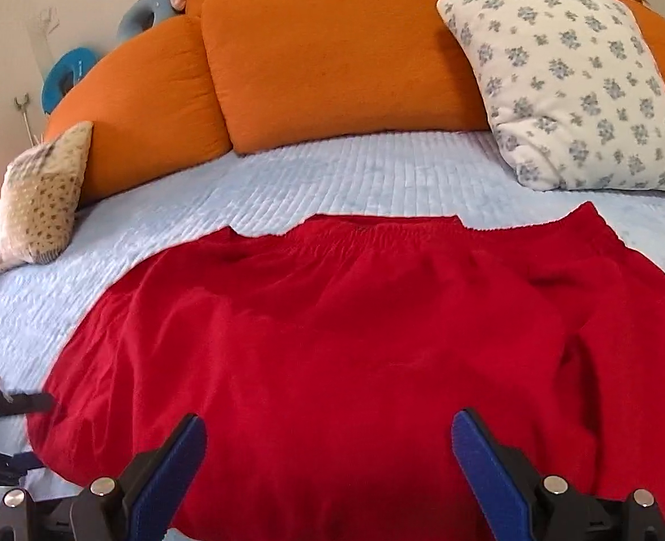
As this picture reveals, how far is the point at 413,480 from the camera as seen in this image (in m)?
0.119

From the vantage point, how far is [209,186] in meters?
0.679

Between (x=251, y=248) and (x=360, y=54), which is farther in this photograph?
(x=360, y=54)

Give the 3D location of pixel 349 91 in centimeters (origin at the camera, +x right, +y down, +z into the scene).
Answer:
(3.4, -36.6, 64.2)

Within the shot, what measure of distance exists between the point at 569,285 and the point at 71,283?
70.9cm

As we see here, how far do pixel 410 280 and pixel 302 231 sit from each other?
15.3 centimetres

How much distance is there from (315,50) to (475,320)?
2.090ft

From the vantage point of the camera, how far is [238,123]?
2.393 feet

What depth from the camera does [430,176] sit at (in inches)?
20.91

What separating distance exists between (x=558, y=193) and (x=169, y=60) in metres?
0.850

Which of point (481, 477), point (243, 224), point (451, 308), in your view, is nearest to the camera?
point (481, 477)

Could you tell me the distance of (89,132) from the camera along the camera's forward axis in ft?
2.318

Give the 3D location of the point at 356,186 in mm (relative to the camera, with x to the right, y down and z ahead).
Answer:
(37, -134, 542)

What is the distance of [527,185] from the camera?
1.554ft

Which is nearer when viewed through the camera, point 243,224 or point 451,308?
point 451,308

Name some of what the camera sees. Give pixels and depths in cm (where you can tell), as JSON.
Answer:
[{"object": "speckled beige pillow", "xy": [44, 201], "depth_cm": 61.0}, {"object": "floral pillow", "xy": [576, 87], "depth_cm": 38.1}, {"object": "red knit sweater", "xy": [376, 366]}, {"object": "pale blue quilted bed", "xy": [274, 189], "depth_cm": 59.1}]

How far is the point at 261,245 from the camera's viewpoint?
0.335 meters

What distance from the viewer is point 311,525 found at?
0.113 m
